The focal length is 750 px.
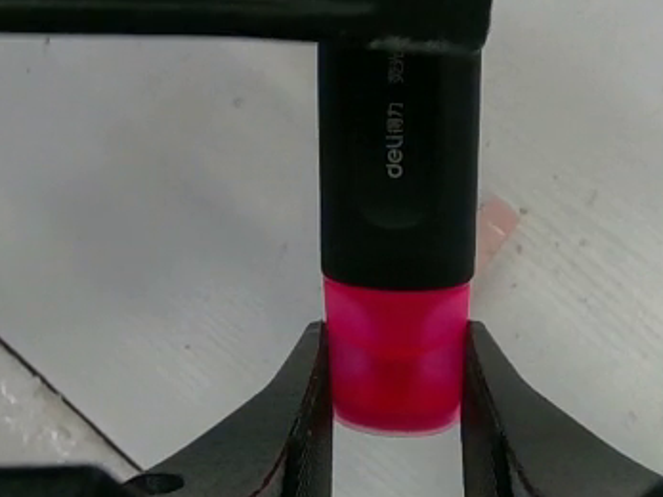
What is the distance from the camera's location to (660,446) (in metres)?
0.293

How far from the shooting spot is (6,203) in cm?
35.3

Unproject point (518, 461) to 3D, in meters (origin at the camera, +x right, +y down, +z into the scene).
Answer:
(0.020, 0.023, 0.080)

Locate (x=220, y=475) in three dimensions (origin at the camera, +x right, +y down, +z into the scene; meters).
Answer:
(-0.011, 0.023, 0.080)

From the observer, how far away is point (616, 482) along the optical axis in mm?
72

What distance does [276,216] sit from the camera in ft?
1.086

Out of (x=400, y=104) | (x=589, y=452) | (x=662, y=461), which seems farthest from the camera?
(x=662, y=461)

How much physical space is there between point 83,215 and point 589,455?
11.85 inches

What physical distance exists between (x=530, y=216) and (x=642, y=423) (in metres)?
0.096

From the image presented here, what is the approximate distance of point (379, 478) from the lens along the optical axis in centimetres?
31.1

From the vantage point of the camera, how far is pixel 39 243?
13.71 inches

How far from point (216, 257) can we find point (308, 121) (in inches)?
2.82

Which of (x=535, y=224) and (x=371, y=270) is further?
(x=535, y=224)

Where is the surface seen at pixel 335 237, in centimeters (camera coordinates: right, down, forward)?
(0.1, -0.2, 12.7)

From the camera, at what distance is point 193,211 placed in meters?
0.338

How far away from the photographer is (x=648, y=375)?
297 mm

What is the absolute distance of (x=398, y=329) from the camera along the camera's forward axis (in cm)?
13.2

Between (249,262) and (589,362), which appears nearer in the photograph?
(589,362)

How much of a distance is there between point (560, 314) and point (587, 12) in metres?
0.133

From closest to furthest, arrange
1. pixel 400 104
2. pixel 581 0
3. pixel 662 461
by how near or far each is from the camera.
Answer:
1. pixel 400 104
2. pixel 662 461
3. pixel 581 0

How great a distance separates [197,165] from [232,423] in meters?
0.254

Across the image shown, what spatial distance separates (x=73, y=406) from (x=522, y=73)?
0.242m
